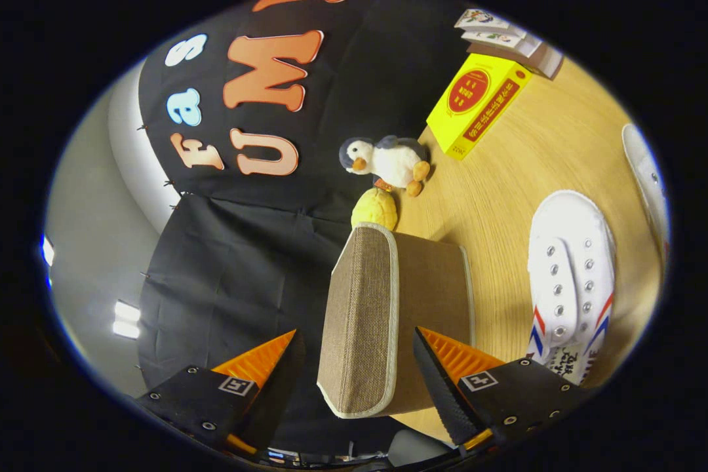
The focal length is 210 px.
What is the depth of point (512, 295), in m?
0.20
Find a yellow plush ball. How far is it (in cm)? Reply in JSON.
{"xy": [375, 208], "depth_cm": 57.3}
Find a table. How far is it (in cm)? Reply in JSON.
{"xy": [519, 177], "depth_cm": 21.1}
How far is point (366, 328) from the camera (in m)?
0.20
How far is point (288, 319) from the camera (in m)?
0.99
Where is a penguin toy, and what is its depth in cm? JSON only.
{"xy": [388, 160], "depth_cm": 46.7}
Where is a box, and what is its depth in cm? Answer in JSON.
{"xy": [381, 314], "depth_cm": 21.4}
